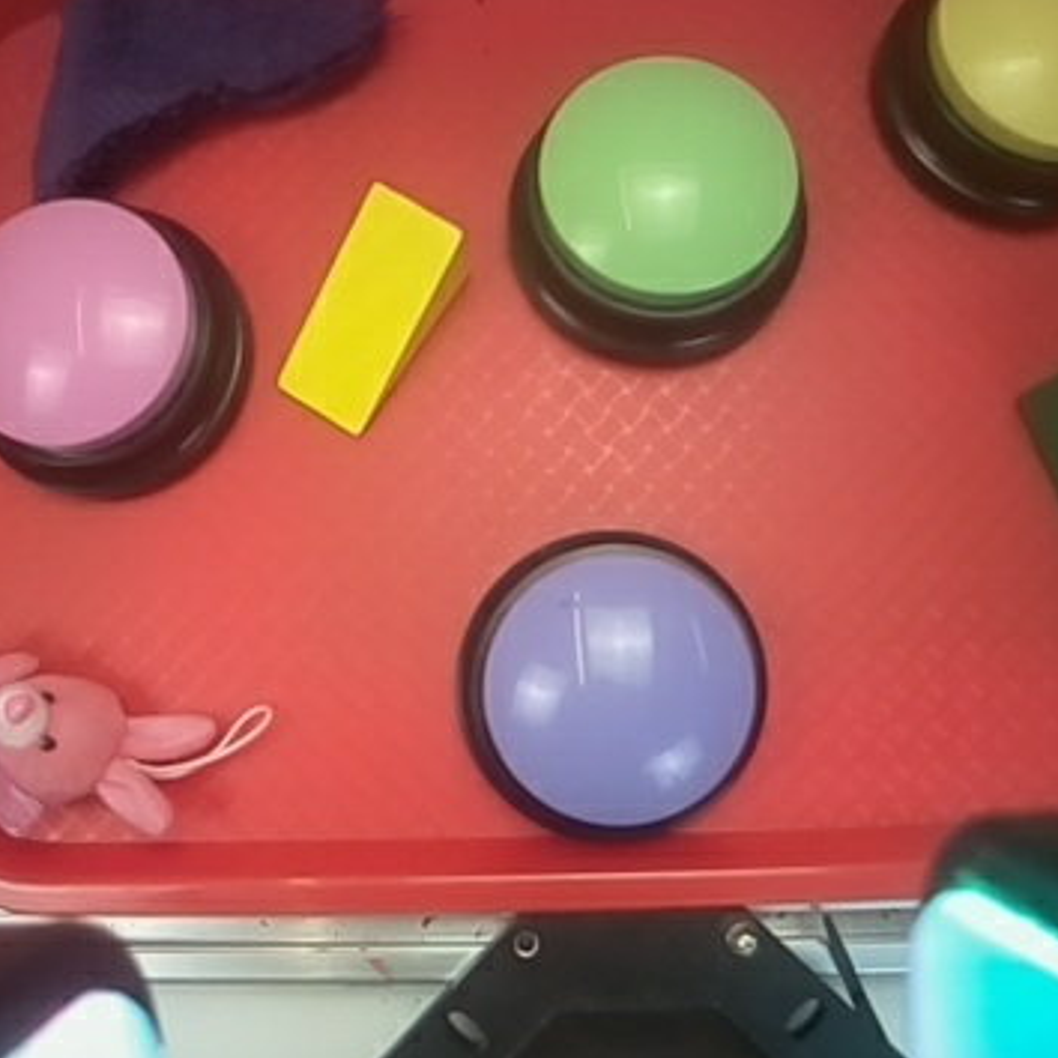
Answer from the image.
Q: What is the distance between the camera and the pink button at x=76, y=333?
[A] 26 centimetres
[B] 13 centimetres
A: [A]
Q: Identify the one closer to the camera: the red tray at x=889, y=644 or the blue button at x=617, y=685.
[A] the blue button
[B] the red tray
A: [A]
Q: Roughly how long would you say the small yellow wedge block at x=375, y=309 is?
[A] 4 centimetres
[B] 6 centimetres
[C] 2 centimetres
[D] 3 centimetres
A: [B]
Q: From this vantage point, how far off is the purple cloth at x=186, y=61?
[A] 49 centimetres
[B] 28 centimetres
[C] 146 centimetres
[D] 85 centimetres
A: [B]
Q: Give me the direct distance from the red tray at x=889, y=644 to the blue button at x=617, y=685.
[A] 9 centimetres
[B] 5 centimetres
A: [A]
